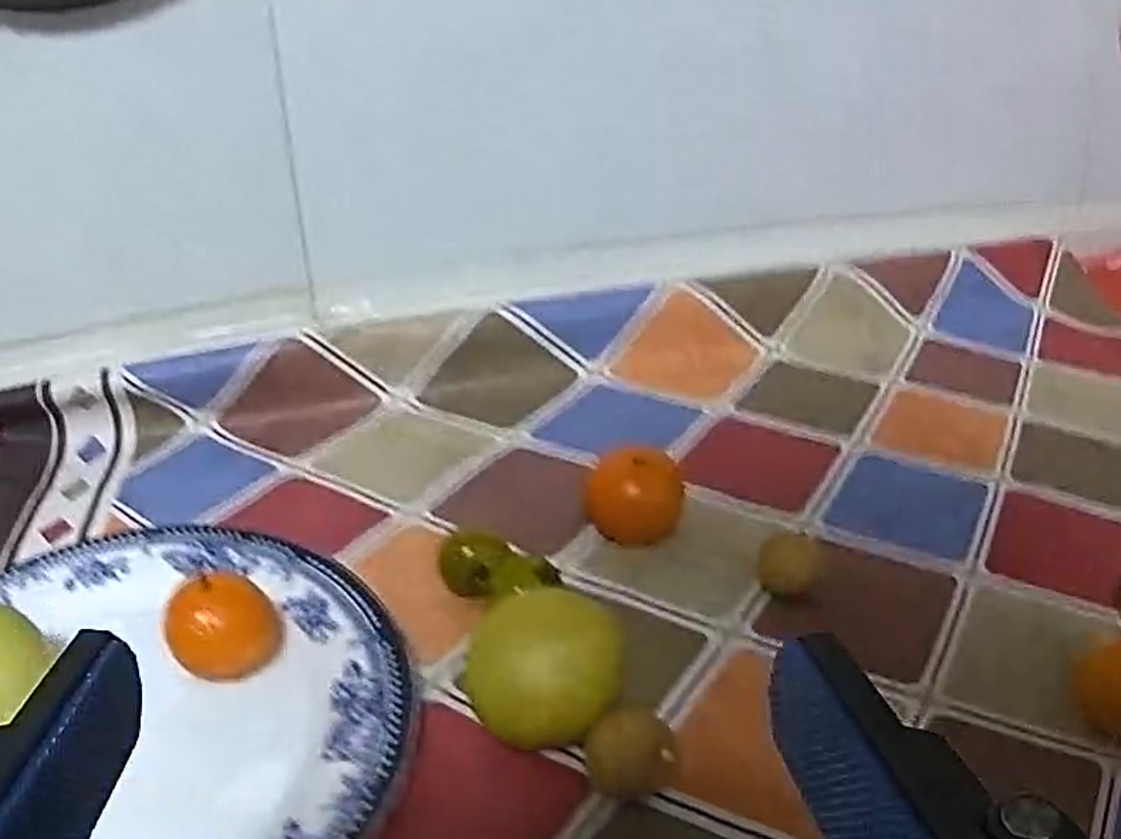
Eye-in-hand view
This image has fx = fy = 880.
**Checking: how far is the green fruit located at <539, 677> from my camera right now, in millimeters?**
246 millimeters

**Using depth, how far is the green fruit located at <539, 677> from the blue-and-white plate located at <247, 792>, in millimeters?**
99 millimeters

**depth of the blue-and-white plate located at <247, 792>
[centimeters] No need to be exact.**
25 centimeters

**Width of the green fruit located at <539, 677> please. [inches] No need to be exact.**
2 inches

